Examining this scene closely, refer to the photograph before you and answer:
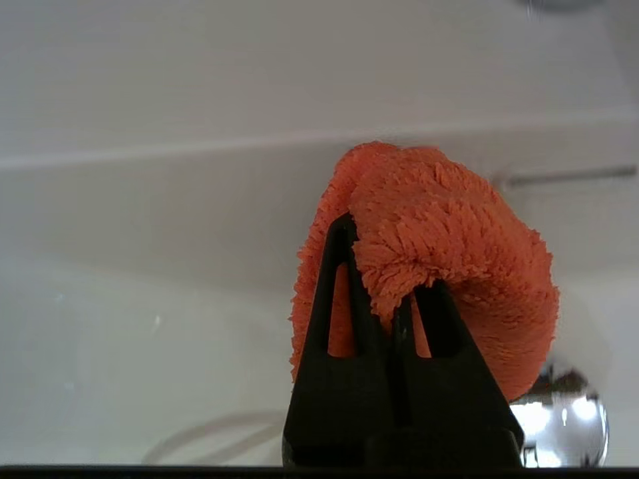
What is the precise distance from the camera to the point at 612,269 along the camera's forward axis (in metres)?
0.251

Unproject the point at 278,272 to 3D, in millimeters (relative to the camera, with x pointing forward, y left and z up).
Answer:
(243, 23, -18)

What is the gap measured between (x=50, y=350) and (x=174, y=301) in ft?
0.209

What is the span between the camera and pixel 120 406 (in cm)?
22.7

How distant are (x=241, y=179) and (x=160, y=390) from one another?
127mm

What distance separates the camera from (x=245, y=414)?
23.9cm

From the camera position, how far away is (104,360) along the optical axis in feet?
0.755

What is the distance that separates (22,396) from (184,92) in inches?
6.45

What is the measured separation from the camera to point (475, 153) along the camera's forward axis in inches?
7.57

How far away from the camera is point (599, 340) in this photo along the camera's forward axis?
24.8 centimetres

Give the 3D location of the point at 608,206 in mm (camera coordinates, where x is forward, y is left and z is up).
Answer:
(214, -148, 17)

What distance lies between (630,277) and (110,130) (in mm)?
296

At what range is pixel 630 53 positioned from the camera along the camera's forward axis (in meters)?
0.195

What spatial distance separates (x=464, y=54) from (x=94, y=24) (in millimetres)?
184

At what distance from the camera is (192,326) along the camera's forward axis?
248mm

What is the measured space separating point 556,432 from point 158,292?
9.09 inches

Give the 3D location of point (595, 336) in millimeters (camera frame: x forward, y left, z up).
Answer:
(249, -164, -58)

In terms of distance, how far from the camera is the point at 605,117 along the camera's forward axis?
0.601 ft
